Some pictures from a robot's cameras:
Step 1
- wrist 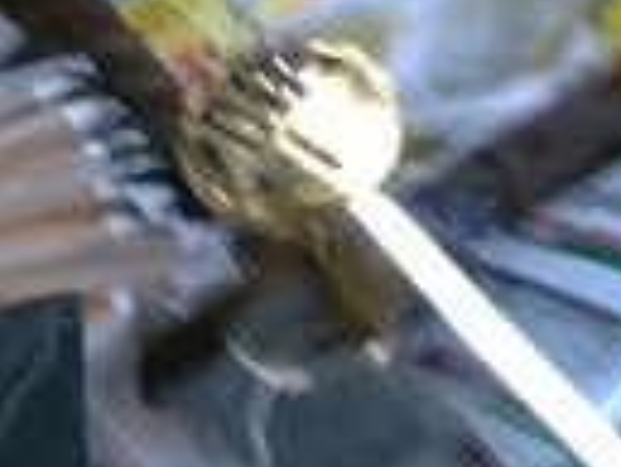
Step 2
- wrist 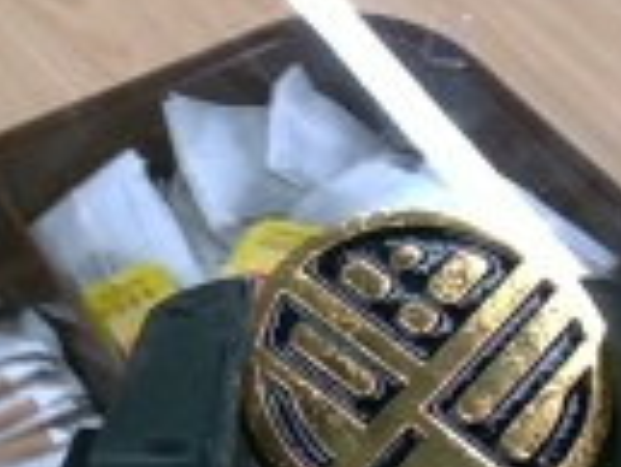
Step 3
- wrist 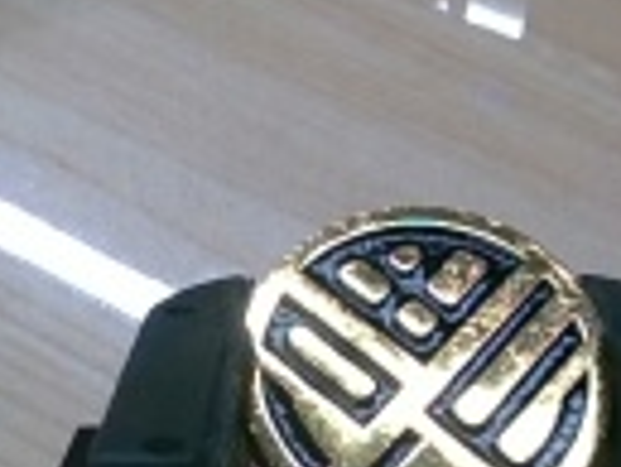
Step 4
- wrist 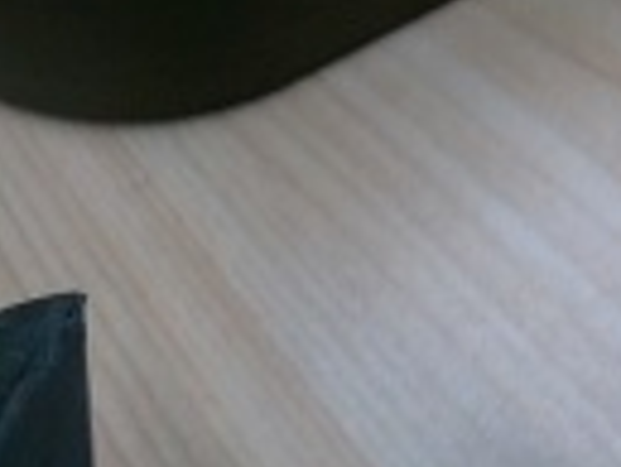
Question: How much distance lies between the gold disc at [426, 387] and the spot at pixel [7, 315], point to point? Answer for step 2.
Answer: Straight line: 205 mm.

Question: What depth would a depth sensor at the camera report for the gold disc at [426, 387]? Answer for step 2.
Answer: 86 mm.

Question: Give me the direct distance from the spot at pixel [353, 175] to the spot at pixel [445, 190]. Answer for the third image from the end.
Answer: About 26 mm apart.

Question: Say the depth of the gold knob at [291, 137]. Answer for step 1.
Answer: I'd say 155 mm.

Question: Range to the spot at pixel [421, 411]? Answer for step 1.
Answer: It's roughly 154 mm from the lens.

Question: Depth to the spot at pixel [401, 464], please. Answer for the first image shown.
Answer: Looks like 148 mm.

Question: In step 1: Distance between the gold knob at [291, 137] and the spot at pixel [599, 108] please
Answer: About 81 mm apart.

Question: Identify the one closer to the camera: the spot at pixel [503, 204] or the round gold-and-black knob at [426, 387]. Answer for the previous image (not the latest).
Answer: That would be the round gold-and-black knob at [426, 387].

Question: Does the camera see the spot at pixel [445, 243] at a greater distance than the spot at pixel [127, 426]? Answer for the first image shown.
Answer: yes

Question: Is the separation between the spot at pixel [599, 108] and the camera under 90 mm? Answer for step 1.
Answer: no

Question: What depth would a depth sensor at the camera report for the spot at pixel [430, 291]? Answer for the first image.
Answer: Maybe 170 mm.

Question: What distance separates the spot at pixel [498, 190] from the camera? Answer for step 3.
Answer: The spot at pixel [498, 190] sits about 157 mm away.

